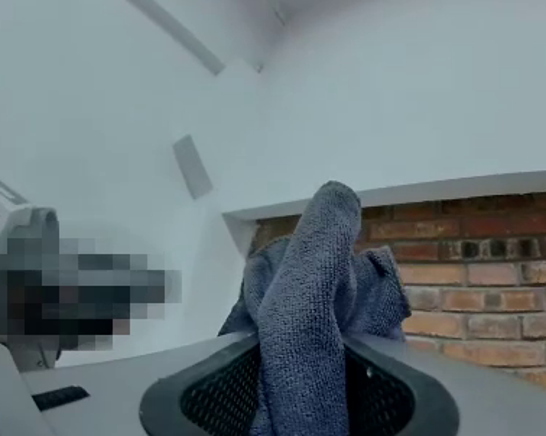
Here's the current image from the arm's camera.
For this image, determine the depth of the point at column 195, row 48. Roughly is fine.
94 centimeters

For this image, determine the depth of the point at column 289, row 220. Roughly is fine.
81 centimeters

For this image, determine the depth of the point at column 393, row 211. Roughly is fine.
56 centimeters

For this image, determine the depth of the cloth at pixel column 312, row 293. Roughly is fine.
9 centimeters

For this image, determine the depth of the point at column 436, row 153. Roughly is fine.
40 centimeters

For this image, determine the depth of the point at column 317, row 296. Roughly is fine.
9 centimeters

